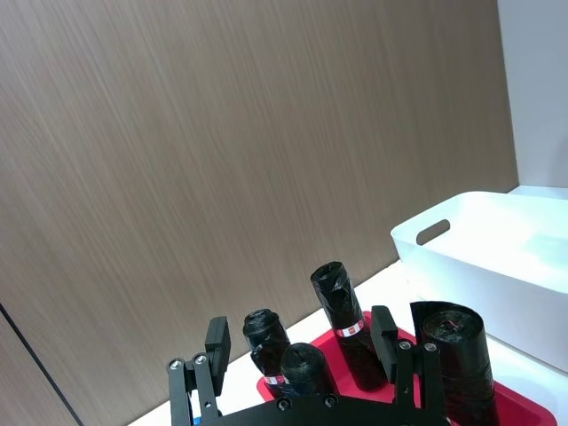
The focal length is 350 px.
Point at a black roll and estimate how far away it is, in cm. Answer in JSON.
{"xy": [330, 279], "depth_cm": 39.9}
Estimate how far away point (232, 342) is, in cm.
57.2
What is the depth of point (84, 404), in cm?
48.4
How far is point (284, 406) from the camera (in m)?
0.13
